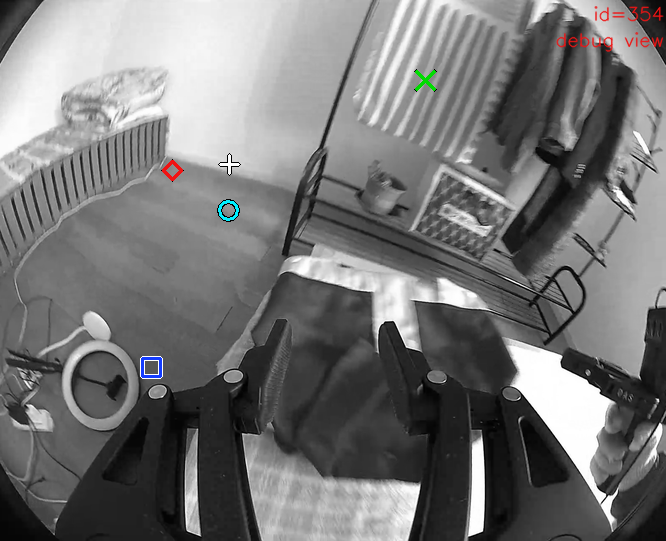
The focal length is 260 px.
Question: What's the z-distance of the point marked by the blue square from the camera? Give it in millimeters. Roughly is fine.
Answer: about 538 mm

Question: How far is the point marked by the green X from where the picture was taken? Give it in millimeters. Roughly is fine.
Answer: about 590 mm

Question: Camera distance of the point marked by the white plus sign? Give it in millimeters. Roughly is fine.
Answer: about 1297 mm

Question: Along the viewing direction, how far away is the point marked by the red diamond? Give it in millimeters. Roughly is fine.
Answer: about 1263 mm

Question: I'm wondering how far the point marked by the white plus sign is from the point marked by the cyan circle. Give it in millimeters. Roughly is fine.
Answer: about 355 mm

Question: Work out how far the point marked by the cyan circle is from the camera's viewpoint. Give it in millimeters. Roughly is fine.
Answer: about 1137 mm

